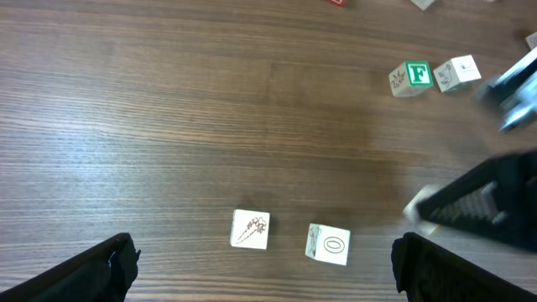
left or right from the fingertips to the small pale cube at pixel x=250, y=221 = left
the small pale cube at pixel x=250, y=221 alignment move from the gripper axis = left 0.6 in / down 3.2 in
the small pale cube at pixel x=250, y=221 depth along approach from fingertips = 4.3 in
